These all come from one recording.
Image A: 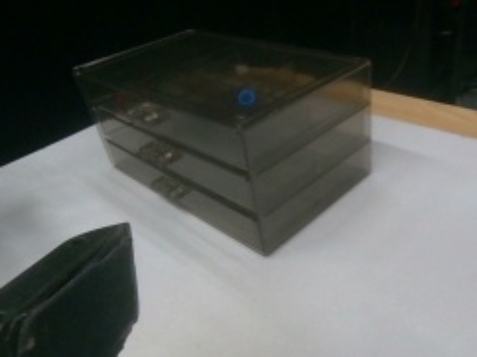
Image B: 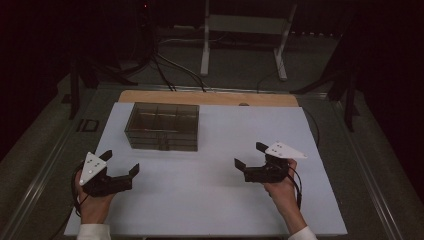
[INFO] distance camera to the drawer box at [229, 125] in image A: 26 cm
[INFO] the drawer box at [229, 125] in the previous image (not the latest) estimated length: 26 cm
